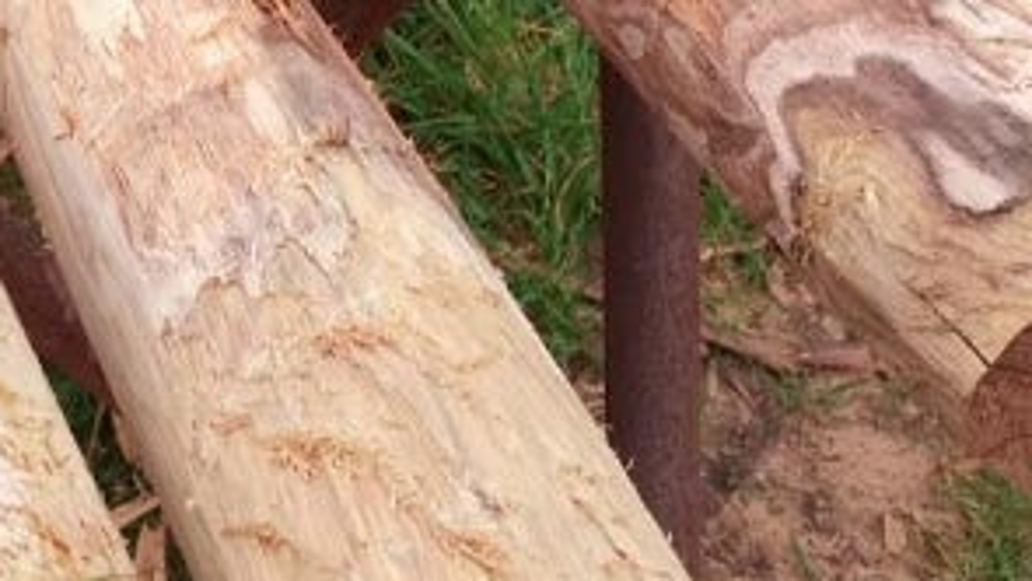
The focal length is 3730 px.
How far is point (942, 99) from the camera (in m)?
1.150
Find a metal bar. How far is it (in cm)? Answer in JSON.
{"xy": [652, 309], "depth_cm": 149.9}
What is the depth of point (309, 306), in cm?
118.4
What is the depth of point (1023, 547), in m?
1.892
